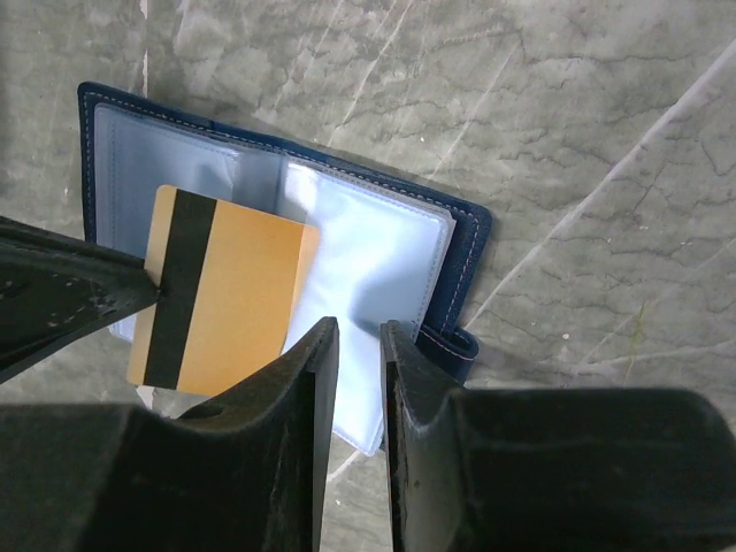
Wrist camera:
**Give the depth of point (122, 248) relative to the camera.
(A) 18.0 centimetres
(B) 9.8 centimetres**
A

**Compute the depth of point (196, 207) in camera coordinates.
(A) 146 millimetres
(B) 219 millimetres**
A

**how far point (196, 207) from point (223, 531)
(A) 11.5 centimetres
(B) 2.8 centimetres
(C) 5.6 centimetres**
A

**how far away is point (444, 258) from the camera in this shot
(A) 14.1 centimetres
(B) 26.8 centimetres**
A

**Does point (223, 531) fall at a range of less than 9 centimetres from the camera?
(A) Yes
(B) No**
A

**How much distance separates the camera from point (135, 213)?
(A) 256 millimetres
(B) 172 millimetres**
B

